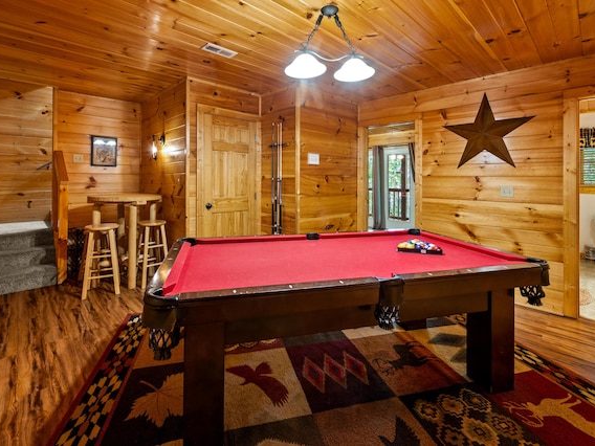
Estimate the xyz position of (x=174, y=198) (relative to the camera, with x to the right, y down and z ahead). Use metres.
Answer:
(-1.56, -0.31, 4.06)

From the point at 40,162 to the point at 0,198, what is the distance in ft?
2.26

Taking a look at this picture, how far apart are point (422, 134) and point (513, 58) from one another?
1.17 meters

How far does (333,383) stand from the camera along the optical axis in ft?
6.16

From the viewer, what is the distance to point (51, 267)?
368cm

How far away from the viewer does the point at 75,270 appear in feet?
13.6

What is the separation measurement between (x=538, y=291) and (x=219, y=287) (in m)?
1.57

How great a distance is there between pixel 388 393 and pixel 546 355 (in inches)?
52.4

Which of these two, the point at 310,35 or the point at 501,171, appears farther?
the point at 501,171

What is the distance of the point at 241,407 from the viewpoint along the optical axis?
5.47 feet

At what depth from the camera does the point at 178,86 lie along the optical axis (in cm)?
391

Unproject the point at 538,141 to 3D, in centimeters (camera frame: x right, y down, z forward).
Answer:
(235, -79, 324)

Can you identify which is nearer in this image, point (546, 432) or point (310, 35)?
point (546, 432)

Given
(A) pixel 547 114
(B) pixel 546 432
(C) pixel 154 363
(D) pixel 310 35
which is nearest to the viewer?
(B) pixel 546 432

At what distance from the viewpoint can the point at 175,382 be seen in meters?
1.85

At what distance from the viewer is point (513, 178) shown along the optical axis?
3.41 m

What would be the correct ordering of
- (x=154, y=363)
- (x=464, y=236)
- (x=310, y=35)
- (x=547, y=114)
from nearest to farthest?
(x=154, y=363), (x=310, y=35), (x=547, y=114), (x=464, y=236)

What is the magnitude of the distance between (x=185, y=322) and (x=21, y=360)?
1.74 meters

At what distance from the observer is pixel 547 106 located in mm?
3173

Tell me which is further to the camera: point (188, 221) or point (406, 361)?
point (188, 221)

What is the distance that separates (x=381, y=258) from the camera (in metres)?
1.85

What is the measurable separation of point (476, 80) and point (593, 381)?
9.66 ft

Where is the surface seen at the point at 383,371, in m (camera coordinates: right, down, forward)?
(0.53, 0.91, 2.02)
